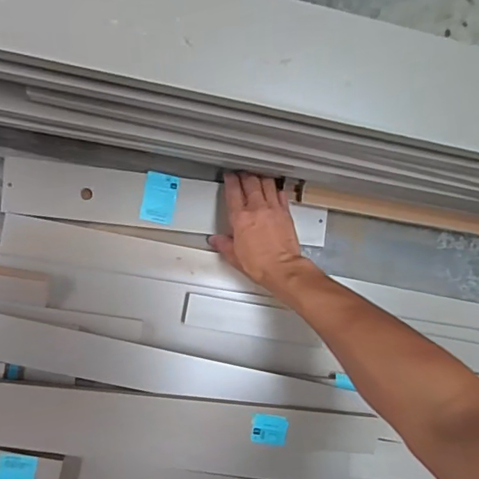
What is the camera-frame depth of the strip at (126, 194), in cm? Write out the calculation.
Edges: (1, 183), (327, 224)
Real size across the line of sight: about 41.1 cm
Apparent size = sqrt((327 - 1)^2 + (224 - 183)^2) = 329 px
Focal length: about 490 px
Distance from the camera = focal length * real size / apparent size = 490 * 41.1 / 329 = 61.2 cm
